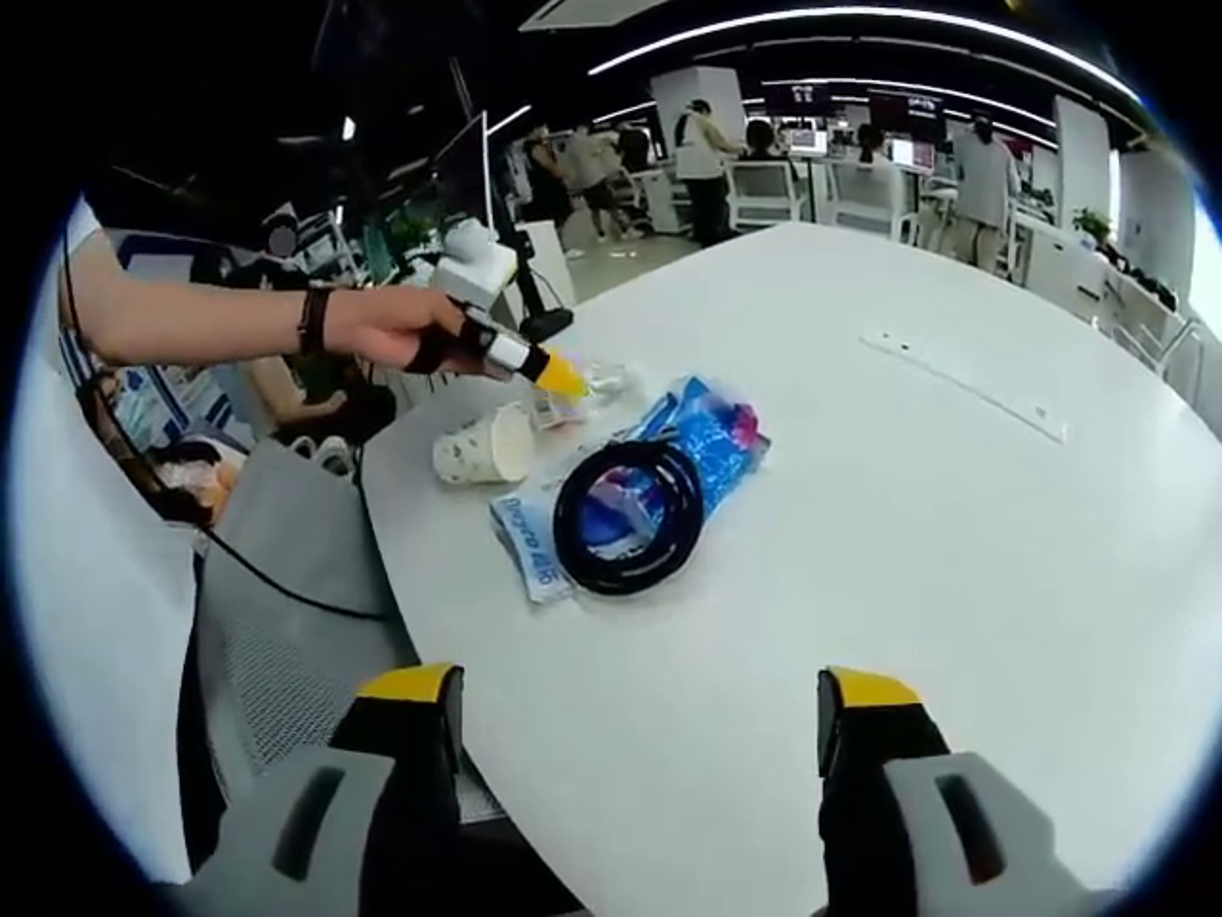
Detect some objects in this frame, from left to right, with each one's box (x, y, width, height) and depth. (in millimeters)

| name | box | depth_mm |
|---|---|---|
| black wristband | [298, 287, 34, 68] | 245 |
| white paper cup | [433, 403, 102, 80] | 343 |
| blue plastic package | [491, 376, 278, 228] | 314 |
| black cable coil | [554, 441, 151, 155] | 259 |
| white office chair | [727, 160, 83, 69] | 2143 |
| white office chair | [827, 162, 91, 83] | 1707 |

